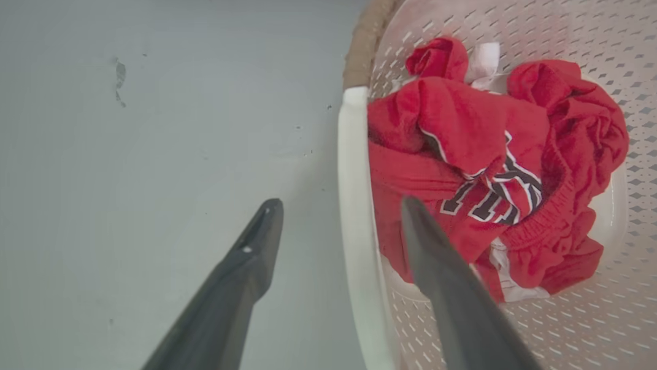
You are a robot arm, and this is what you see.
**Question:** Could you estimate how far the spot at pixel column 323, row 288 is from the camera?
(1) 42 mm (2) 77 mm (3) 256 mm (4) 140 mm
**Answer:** 3

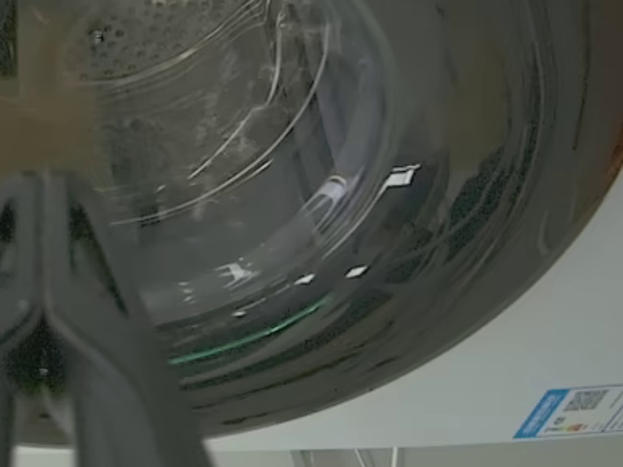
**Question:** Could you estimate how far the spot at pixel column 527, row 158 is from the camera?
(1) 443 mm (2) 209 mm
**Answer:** 1

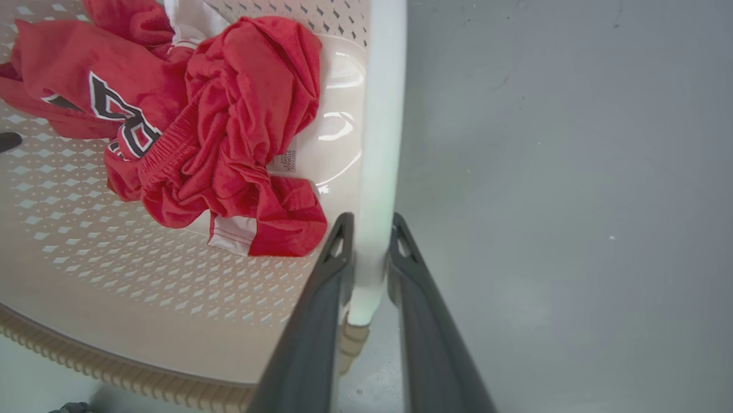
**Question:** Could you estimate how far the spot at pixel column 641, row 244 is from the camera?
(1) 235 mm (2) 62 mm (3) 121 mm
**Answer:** 1

